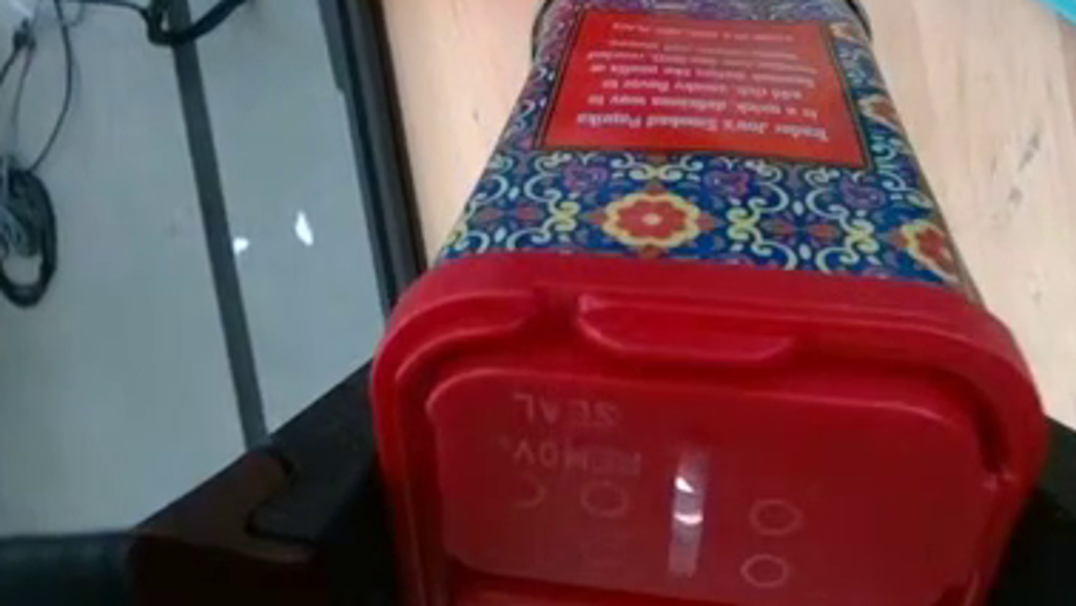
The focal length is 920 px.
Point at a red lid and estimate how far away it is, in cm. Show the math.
Position in the image: (713, 448)
Edge pixels: (388, 476), (1034, 476)
Span in pixels = 1034 - 388 = 646 px
Actual span: about 4.5 cm
Depth = focal length * actual span / span in pixels = 920 * 4.5 / 646 = 6.4 cm
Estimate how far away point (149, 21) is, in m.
1.42
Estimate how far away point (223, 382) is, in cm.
179.5
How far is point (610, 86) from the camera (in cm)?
8.7
